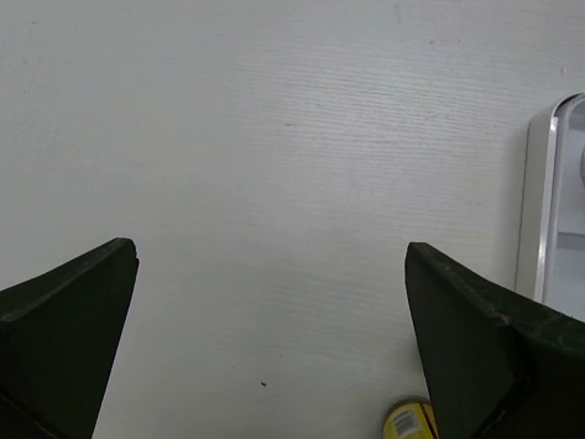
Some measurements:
From where the camera is, is the spot at pixel (234, 1) the more distant one compared to the spot at pixel (45, 388)?
1. Yes 2. No
Answer: 1
What distance is the spot at pixel (124, 100) from the camera at?
1. 361 mm 2. 702 mm 3. 185 mm 4. 95 mm
Answer: 1
Find the distance between the spot at pixel (262, 58) and the camera.
1. 234 mm 2. 351 mm
Answer: 2
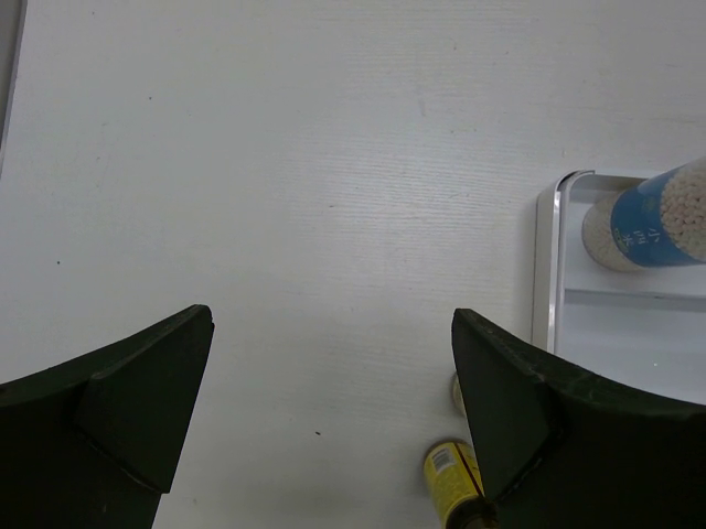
What distance is the spot at pixel (79, 478) from the camera at?
1. 79 mm 2. 149 mm
Answer: 1
Find the distance between the spot at pixel (218, 320) and the camera.
1. 615 mm 2. 360 mm
Answer: 2
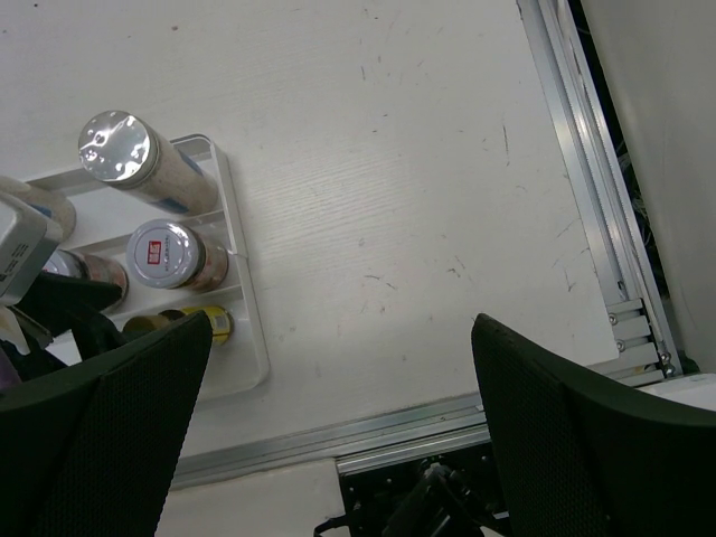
What distance is the spot at pixel (620, 369) from the camera at?
1. 465 mm 2. 1482 mm 3. 830 mm
Answer: 1
Find the distance between the spot at pixel (163, 349) and the camera.
1. 231 mm 2. 463 mm 3. 115 mm
Answer: 3
